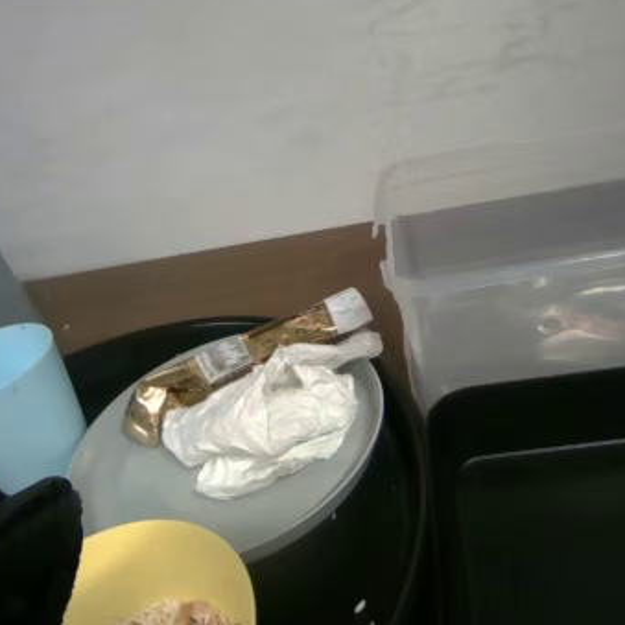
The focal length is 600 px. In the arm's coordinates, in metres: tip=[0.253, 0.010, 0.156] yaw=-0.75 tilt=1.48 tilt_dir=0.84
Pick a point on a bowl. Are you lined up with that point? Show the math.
Bowl: at (152, 561)
Where the gripper would land if lowered vertically: below the picture
Gap right in the picture: about -0.113 m
Gap up in the picture: about 0.092 m
Picture right, in the arm's axes = (cos(yaw), sin(yaw)) = (cos(-0.75), sin(-0.75)) = (0.732, -0.682)
Picture up, in the arm's axes = (-sin(yaw), cos(yaw)) = (0.682, 0.732)
Move = gap right * picture right + gap up * picture up = -0.113 * (0.732, -0.682) + 0.092 * (0.682, 0.732) = (-0.020, 0.144) m
Goal = tip + move = (0.253, 0.010) + (-0.020, 0.144) = (0.233, 0.154) m
Length of the move = sqrt((-0.020)^2 + 0.144^2) = 0.145 m
Lined up (within 0.02 m)? 0.145 >= 0.02, so no
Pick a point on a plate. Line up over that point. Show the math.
Plate: at (131, 478)
Where the gripper would land if lowered vertically: below the picture
Gap right in the picture: about -0.173 m
Gap up in the picture: about 0.184 m
Picture right, in the arm's axes = (cos(yaw), sin(yaw)) = (cos(-0.75), sin(-0.75)) = (0.732, -0.682)
Picture up, in the arm's axes = (-sin(yaw), cos(yaw)) = (0.682, 0.732)
Move = gap right * picture right + gap up * picture up = -0.173 * (0.732, -0.682) + 0.184 * (0.682, 0.732) = (-0.001, 0.253) m
Goal = tip + move = (0.253, 0.010) + (-0.001, 0.253) = (0.252, 0.263) m
Length of the move = sqrt((-0.001)^2 + 0.253^2) = 0.253 m
Lined up before moving (within 0.02 m)? 0.253 >= 0.02, so no
